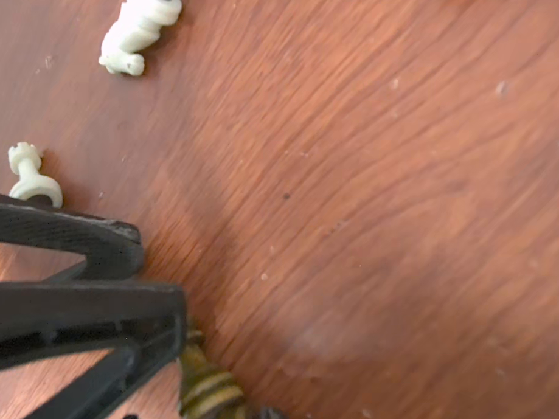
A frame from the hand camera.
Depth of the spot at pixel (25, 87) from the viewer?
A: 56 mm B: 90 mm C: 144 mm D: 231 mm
C
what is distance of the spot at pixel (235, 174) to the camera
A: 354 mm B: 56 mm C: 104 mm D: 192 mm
C
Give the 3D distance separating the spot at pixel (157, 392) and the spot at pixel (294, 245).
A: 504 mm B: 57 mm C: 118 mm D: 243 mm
B
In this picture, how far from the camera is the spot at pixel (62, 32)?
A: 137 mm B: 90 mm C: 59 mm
A
